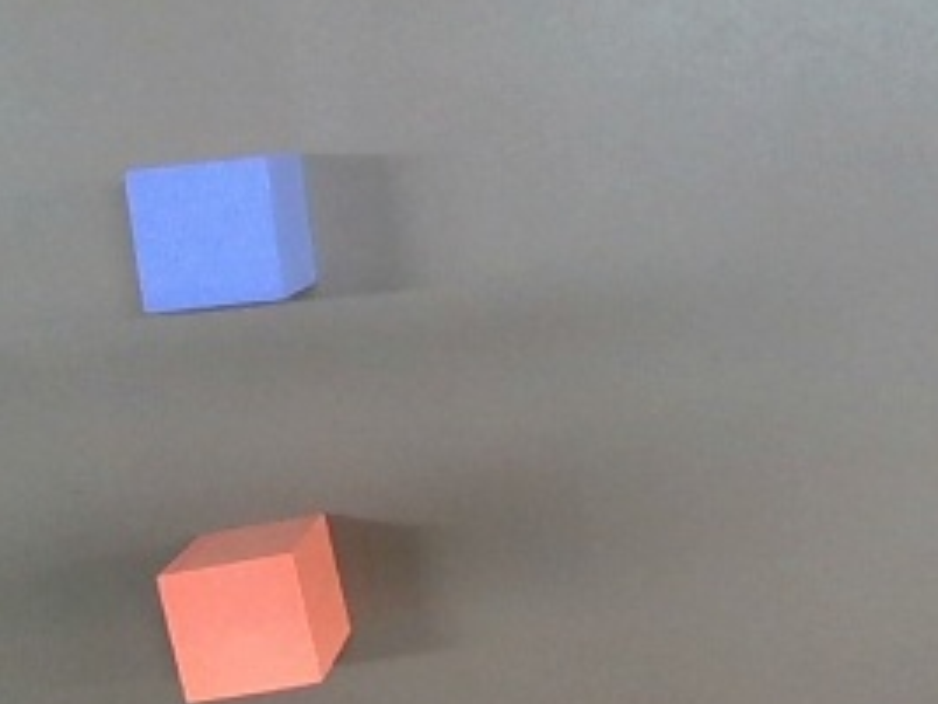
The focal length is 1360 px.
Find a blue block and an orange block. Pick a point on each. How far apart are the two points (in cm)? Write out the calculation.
Blue block: at (218, 229), depth: about 55.7 cm
Orange block: at (250, 597), depth: about 58.5 cm
Offset across the image: about 15.7 cm
Depth offset = 58.5 - 55.7 = 2.8 cm
Total distance = sqrt(offset across the image^2 + depth offset^2) = sqrt(15.7^2 + 2.8^2) = 15.9 cm
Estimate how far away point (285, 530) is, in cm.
62.1
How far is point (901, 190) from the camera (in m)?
0.613
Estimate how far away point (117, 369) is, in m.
0.634
